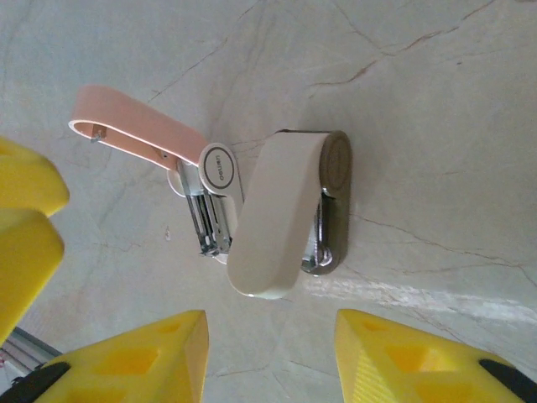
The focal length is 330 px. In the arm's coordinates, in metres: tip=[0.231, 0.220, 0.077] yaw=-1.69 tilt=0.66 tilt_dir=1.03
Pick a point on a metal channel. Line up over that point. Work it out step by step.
Metal channel: pixel (210, 220)
Spot straight below the gripper: (357, 255)
Gap right in the picture ≈ -0.072 m
Gap up in the picture ≈ 0.011 m
Picture right, in the arm's axes = (cos(yaw), sin(yaw)) = (cos(-1.69), sin(-1.69)) = (-0.119, -0.993)
Picture up, in the arm's axes = (-sin(yaw), cos(yaw)) = (0.993, -0.119)
Move = gap right × picture right + gap up × picture up = -0.072 × (-0.119, -0.993) + 0.011 × (0.993, -0.119) = (0.019, 0.070) m
Target = tip + move = (0.231, 0.220) + (0.019, 0.070) = (0.250, 0.290) m
Length of the move = √(0.019² + 0.070²) = 0.073 m
Lined up before moving (within 0.02 m)? 0.073 ≥ 0.02, so no
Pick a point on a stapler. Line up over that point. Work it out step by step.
Stapler: pixel (134, 124)
Spot straight below the gripper: (357, 255)
Gap right in the picture ≈ -0.071 m
Gap up in the picture ≈ 0.058 m
Picture right, in the arm's axes = (cos(yaw), sin(yaw)) = (cos(-1.69), sin(-1.69)) = (-0.119, -0.993)
Picture up, in the arm's axes = (-sin(yaw), cos(yaw)) = (0.993, -0.119)
Move = gap right × picture right + gap up × picture up = -0.071 × (-0.119, -0.993) + 0.058 × (0.993, -0.119) = (0.066, 0.064) m
Target = tip + move = (0.231, 0.220) + (0.066, 0.064) = (0.297, 0.284) m
Length of the move = √(0.066² + 0.064²) = 0.092 m
Lined up before moving (within 0.02 m)? 0.092 ≥ 0.02, so no
